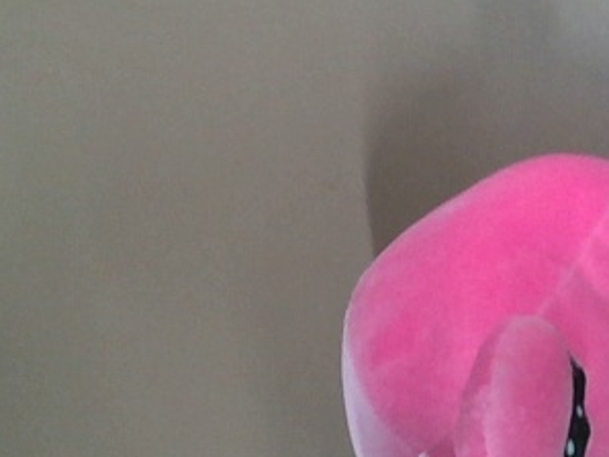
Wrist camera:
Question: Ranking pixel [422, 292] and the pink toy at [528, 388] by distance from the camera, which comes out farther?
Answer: pixel [422, 292]

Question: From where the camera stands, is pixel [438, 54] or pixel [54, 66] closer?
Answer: pixel [438, 54]

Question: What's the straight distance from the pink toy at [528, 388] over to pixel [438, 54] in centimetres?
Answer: 21.4 centimetres

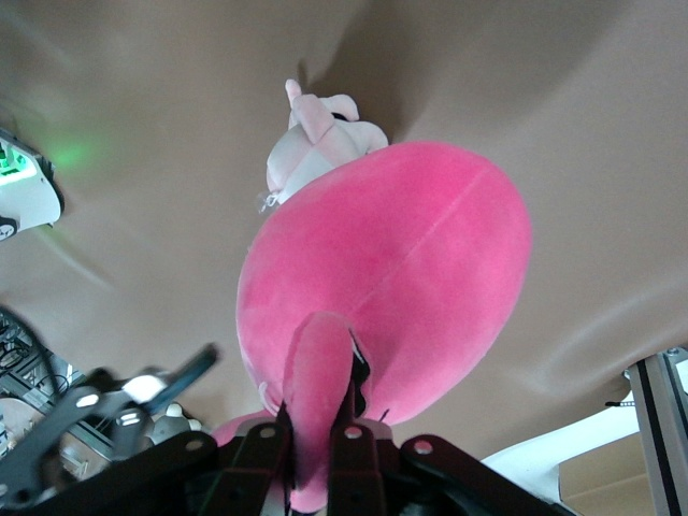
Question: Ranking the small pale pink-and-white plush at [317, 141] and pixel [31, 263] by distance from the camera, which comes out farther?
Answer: pixel [31, 263]

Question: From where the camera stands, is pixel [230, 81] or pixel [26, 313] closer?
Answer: pixel [230, 81]

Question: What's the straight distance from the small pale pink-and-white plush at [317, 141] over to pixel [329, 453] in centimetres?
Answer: 31.3 centimetres

